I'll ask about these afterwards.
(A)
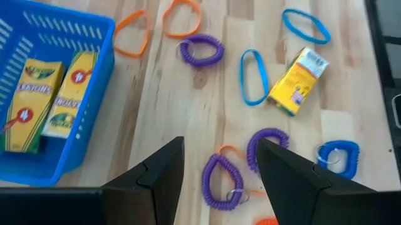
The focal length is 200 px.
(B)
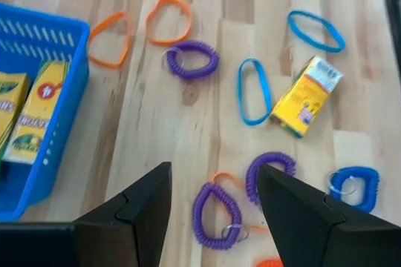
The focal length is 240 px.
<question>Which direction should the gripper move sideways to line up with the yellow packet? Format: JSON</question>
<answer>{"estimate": "left"}</answer>
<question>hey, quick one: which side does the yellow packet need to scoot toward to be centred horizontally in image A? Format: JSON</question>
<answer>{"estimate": "right"}</answer>
